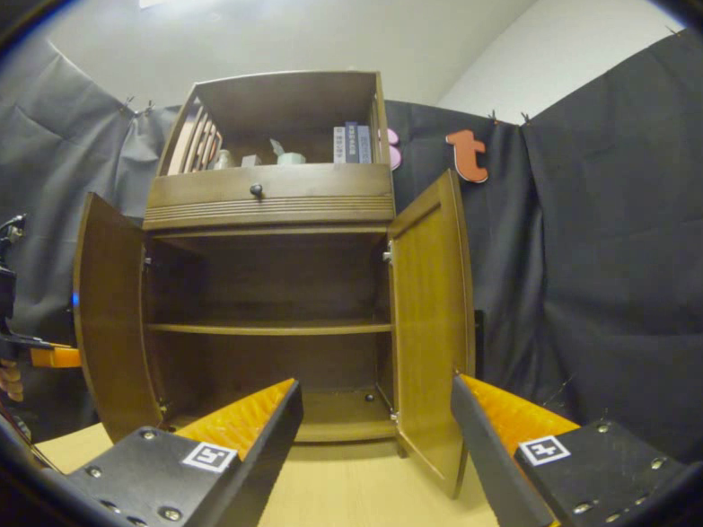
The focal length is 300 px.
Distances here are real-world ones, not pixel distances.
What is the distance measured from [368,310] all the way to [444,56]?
2.15 meters

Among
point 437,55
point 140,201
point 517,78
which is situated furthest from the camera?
point 437,55

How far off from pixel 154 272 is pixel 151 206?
155mm

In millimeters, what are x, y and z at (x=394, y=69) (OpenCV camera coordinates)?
(297, -1700, 1727)

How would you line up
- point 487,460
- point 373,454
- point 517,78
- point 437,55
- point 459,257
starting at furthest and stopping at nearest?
point 437,55 > point 517,78 > point 373,454 > point 459,257 > point 487,460

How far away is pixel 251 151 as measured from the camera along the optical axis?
822 millimetres

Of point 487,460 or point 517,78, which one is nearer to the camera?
point 487,460

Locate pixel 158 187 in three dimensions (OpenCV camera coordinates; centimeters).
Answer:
(-41.1, -18.0, 48.9)

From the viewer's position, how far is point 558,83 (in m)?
0.84

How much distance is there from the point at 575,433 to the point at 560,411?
44.25 inches

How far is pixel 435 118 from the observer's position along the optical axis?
1.00 metres

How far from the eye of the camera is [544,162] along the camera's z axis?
0.93 m

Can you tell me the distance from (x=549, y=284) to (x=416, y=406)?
0.85 metres

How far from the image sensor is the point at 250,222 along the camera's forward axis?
50.4 cm

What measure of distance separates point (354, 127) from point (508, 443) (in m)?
0.87

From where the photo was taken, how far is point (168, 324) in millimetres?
482

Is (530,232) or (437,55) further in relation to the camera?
(437,55)

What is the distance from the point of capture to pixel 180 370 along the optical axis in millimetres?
565

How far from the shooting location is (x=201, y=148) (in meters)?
0.68

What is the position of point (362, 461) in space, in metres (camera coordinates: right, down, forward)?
(0.013, 0.469, 0.465)

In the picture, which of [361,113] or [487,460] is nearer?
[487,460]

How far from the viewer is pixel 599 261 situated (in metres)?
0.69

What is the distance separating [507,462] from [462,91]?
240.0cm
